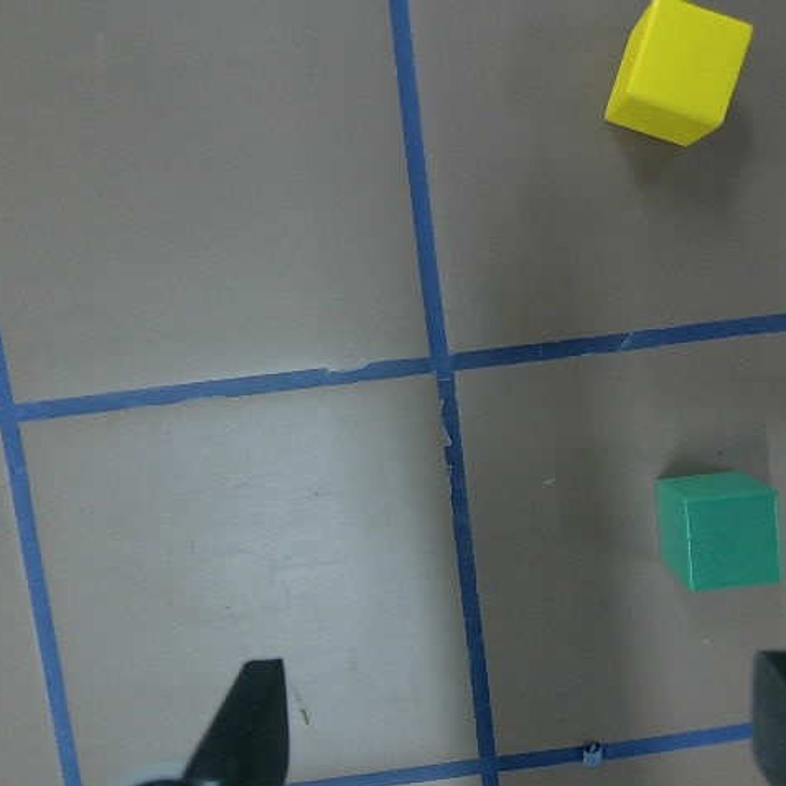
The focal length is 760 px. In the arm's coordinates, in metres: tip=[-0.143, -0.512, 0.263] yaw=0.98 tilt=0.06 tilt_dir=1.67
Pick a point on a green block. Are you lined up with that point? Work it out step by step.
Green block: at (722, 531)
Where the gripper would land: (457, 463)
Error right in the picture ≈ 0.134 m
Error up in the picture ≈ -0.031 m
Picture right, in the arm's axes = (cos(yaw), sin(yaw)) = (cos(0.98), sin(0.98)) = (0.557, 0.830)
Picture up, in the arm's axes = (-sin(yaw), cos(yaw)) = (-0.830, 0.557)
Move = error right × picture right + error up × picture up = 0.134 × (0.557, 0.830) + (-0.031) × (-0.830, 0.557) = (0.100, 0.094) m
Goal = tip + move = (-0.143, -0.512) + (0.100, 0.094) = (-0.043, -0.418) m
Length of the move = √(0.100² + 0.094²) = 0.137 m
Lined up (within 0.02 m)? 0.137 ≥ 0.02, so no
